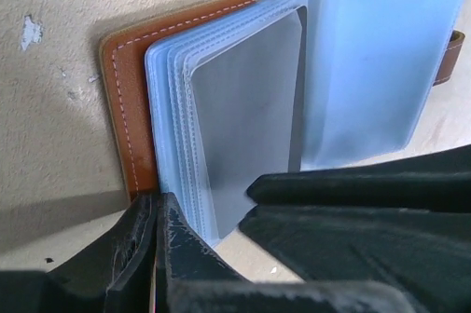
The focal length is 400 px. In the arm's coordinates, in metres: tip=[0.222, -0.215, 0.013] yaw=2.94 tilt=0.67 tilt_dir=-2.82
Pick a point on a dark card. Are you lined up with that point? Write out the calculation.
Dark card: at (247, 117)
Spot straight below the gripper: (147, 191)
Error right in the image: about 0.038 m
Error up in the image: about 0.026 m
Image right, in the arm's axes = (cos(yaw), sin(yaw)) = (cos(2.94), sin(2.94)) = (-0.980, 0.200)
Image up, in the arm's axes = (-sin(yaw), cos(yaw)) = (-0.200, -0.980)
Move = error right * image right + error up * image up = 0.038 * (-0.980, 0.200) + 0.026 * (-0.200, -0.980) = (-0.042, -0.018) m
Goal = tip + move = (0.222, -0.215) + (-0.042, -0.018) = (0.180, -0.233) m
Distance to move = sqrt((-0.042)^2 + (-0.018)^2) = 0.046 m
Lined up (within 0.02 m)? 0.046 >= 0.02, so no
